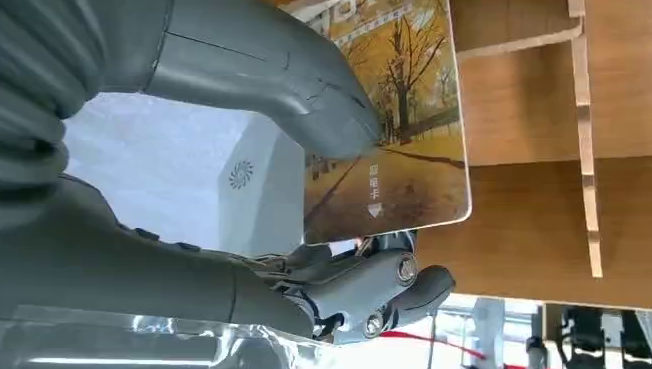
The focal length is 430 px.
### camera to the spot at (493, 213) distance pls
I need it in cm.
19.5 cm

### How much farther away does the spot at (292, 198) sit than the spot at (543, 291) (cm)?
109.6 cm

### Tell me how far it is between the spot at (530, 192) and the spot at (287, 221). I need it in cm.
108.2 cm

